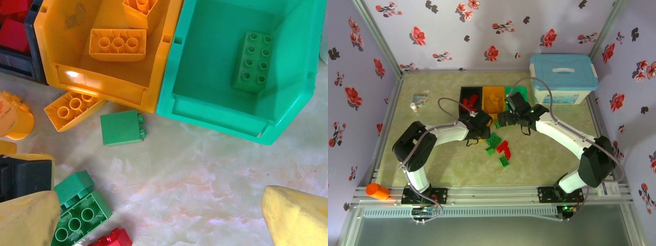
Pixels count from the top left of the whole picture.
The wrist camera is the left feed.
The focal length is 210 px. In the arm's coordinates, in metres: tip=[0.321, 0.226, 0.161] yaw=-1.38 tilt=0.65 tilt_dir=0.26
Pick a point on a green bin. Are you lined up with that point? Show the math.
Green bin: pixel (214, 113)
Spot straight below the gripper: (166, 176)
Error right in the picture ≈ 0.048 m
Error up in the picture ≈ 0.061 m
Picture right, in the arm's axes = (cos(yaw), sin(yaw)) = (cos(-1.38), sin(-1.38)) = (0.190, -0.982)
Picture up, in the arm's axes = (-sin(yaw), cos(yaw)) = (0.982, 0.190)
Move = error right × picture right + error up × picture up = 0.048 × (0.190, -0.982) + 0.061 × (0.982, 0.190) = (0.069, -0.036) m
Goal = tip + move = (0.321, 0.226) + (0.069, -0.036) = (0.390, 0.190) m
Length of the move = √(0.069² + (-0.036)²) = 0.078 m
Lined up (within 0.02 m)? 0.078 ≥ 0.02, so no
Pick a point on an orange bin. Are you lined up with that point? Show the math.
Orange bin: pixel (100, 84)
Spot straight below the gripper: (166, 176)
Error right in the picture ≈ -0.063 m
Error up in the picture ≈ 0.095 m
Picture right, in the arm's axes = (cos(yaw), sin(yaw)) = (cos(-1.38), sin(-1.38)) = (0.190, -0.982)
Picture up, in the arm's axes = (-sin(yaw), cos(yaw)) = (0.982, 0.190)
Move = error right × picture right + error up × picture up = -0.063 × (0.190, -0.982) + 0.095 × (0.982, 0.190) = (0.081, 0.080) m
Goal = tip + move = (0.321, 0.226) + (0.081, 0.080) = (0.402, 0.306) m
Length of the move = √(0.081² + 0.080²) = 0.114 m
Lined up (within 0.02 m)? 0.114 ≥ 0.02, so no
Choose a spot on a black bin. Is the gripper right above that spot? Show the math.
Black bin: pixel (3, 59)
Spot straight below the gripper: (166, 176)
Error right in the picture ≈ -0.172 m
Error up in the picture ≈ 0.128 m
Picture right, in the arm's axes = (cos(yaw), sin(yaw)) = (cos(-1.38), sin(-1.38)) = (0.190, -0.982)
Picture up, in the arm's axes = (-sin(yaw), cos(yaw)) = (0.982, 0.190)
Move = error right × picture right + error up × picture up = -0.172 × (0.190, -0.982) + 0.128 × (0.982, 0.190) = (0.093, 0.193) m
Goal = tip + move = (0.321, 0.226) + (0.093, 0.193) = (0.414, 0.419) m
Length of the move = √(0.093² + 0.193²) = 0.214 m
Lined up (within 0.02 m)? 0.214 ≥ 0.02, so no
